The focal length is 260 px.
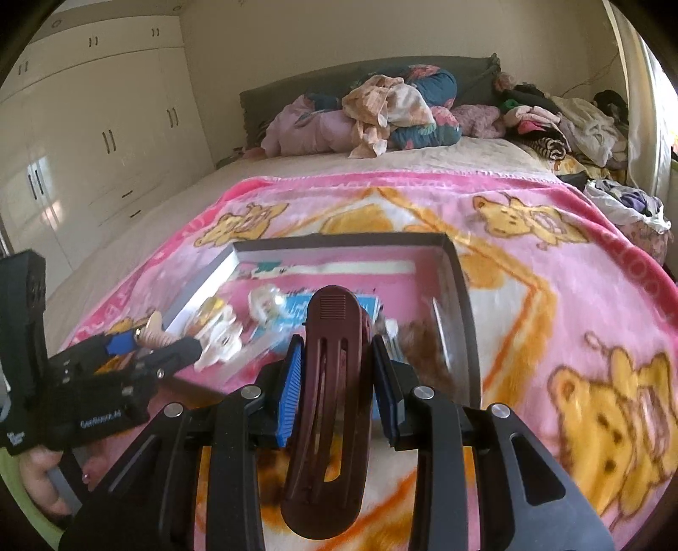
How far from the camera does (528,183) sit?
474 millimetres

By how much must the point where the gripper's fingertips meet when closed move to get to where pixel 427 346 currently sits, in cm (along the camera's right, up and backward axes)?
(6.6, -1.5, -5.1)

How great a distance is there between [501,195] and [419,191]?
0.18 m

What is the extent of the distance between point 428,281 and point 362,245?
0.10 m

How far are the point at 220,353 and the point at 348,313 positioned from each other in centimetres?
16.8

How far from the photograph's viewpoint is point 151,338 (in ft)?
0.53

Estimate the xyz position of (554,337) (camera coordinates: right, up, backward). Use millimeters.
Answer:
(201, -56, -174)

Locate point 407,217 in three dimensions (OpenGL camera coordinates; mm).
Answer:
(119, 102, -421)

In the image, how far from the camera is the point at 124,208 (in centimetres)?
168.6

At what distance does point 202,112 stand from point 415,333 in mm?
3190

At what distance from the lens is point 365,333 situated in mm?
114

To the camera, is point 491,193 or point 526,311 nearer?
point 526,311

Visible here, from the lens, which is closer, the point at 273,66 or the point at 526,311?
the point at 526,311

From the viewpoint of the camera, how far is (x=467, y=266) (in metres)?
0.29

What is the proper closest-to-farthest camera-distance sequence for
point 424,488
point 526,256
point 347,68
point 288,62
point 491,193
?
point 424,488 → point 526,256 → point 491,193 → point 347,68 → point 288,62

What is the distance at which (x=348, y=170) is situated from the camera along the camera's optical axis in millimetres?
815

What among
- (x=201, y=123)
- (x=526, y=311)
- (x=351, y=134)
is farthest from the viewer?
(x=201, y=123)

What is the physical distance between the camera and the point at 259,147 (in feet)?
5.96

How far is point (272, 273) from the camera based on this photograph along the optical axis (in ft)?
1.13

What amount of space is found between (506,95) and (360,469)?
1.92 meters

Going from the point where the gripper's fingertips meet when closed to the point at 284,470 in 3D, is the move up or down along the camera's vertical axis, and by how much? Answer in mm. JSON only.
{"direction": "down", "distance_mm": 98}

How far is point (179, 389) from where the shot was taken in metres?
0.20

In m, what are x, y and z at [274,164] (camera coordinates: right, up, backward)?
(-0.320, 0.579, -1.217)

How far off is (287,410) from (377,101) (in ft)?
3.89

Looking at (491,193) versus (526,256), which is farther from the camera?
(491,193)

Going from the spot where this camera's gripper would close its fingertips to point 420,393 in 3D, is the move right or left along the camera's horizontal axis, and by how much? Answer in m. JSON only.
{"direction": "right", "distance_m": 0.026}

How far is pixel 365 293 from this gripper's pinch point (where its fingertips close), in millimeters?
154
